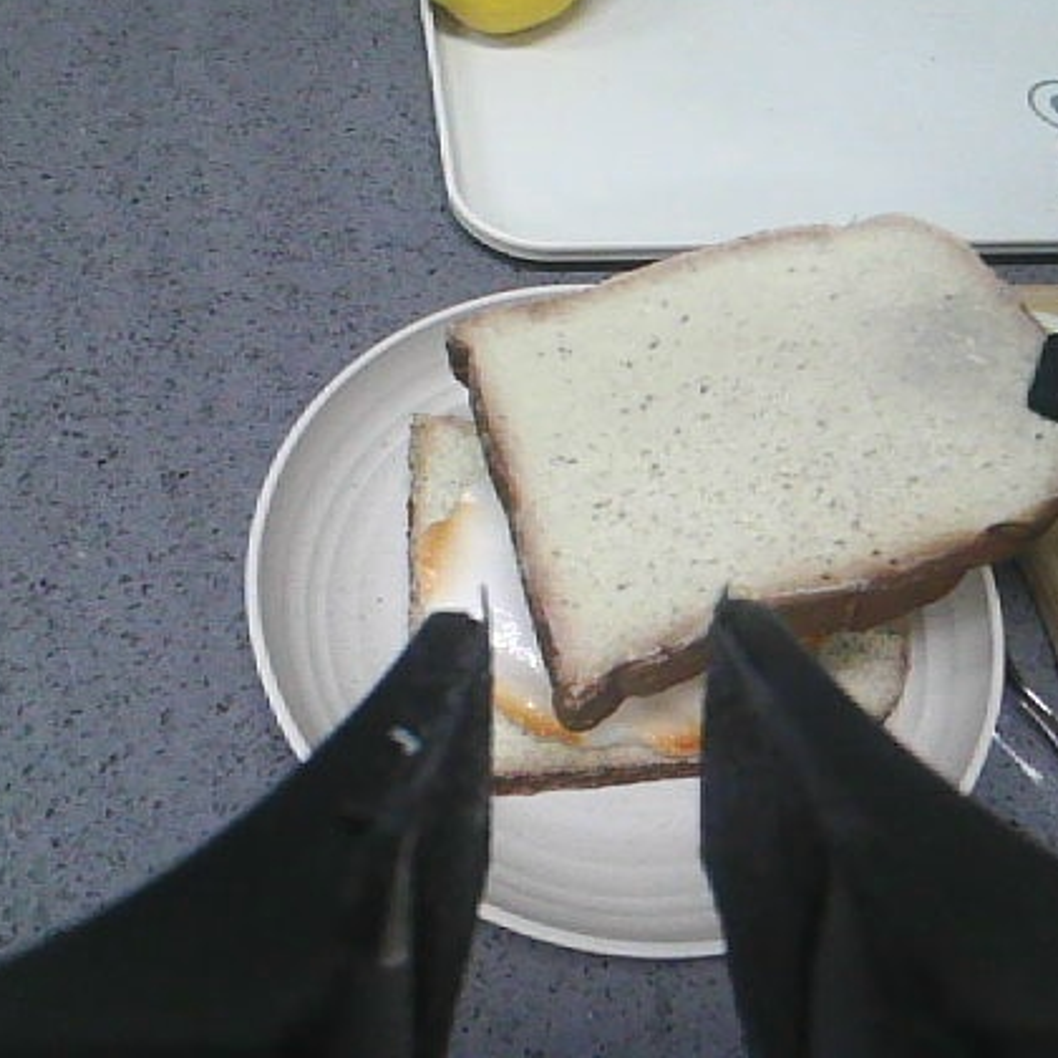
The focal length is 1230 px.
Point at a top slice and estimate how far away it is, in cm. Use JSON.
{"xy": [784, 416], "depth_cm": 30.0}
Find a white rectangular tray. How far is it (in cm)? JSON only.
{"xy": [840, 44], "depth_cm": 53.7}
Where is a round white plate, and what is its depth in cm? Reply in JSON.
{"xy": [595, 867], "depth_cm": 29.7}
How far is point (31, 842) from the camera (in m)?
0.28
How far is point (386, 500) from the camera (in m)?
0.35
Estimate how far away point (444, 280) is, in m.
0.41
